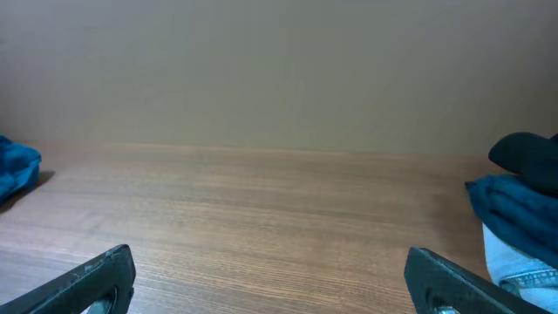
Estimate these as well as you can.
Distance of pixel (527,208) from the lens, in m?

about 0.283 metres

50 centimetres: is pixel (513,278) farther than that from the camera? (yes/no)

no

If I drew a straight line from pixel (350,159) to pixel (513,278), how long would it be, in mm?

about 347 millimetres

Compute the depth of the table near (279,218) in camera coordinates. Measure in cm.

about 41.8 centimetres

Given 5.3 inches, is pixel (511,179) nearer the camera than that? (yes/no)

no

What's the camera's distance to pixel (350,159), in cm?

about 58.0 centimetres

